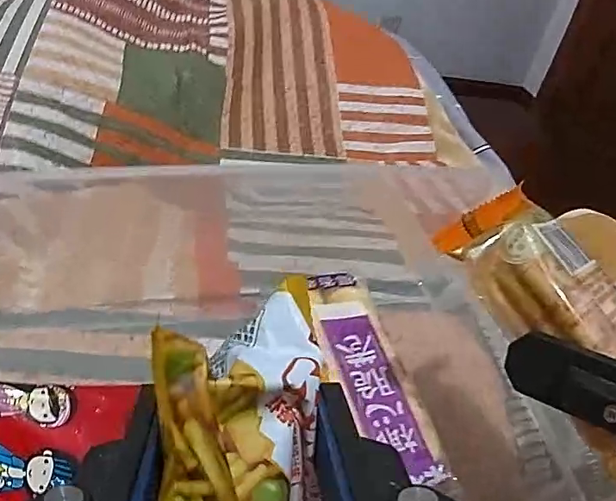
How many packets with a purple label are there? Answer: Just one
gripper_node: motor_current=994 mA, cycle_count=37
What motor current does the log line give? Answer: 994 mA
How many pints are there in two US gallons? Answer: 16 pints
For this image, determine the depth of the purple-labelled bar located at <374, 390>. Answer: 0.193 meters.
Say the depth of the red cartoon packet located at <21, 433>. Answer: 0.134 meters.
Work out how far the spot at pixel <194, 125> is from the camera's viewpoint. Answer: 0.471 meters.
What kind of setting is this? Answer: It is indoors, with a striped patchwork cover spread out in the background.
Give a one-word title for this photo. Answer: Snacks
